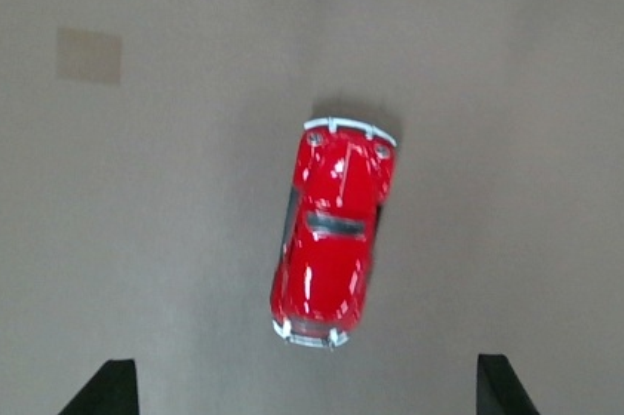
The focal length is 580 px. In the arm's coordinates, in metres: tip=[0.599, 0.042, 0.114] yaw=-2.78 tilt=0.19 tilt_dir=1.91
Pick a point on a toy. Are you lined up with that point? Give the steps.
Toy: pixel (334, 233)
Spot straight below the gripper: (324, 230)
Gap right in the image: about 0.005 m
Gap up in the image: about -0.002 m
Image right, in the arm's axes = (cos(yaw), sin(yaw)) = (cos(-2.78), sin(-2.78)) = (-0.935, -0.354)
Image up, in the arm's axes = (-sin(yaw), cos(yaw)) = (0.354, -0.935)
Move = gap right * image right + gap up * image up = 0.005 * (-0.935, -0.354) + (-0.002) * (0.354, -0.935) = (-0.005, 0.000) m
New position = tip + move = (0.599, 0.042) + (-0.005, 0.000) = (0.594, 0.042) m
Distance to move = sqrt((-0.005)^2 + 0.000^2) = 0.005 m
Lined up (within 0.02 m)? 0.005 < 0.02, so yes
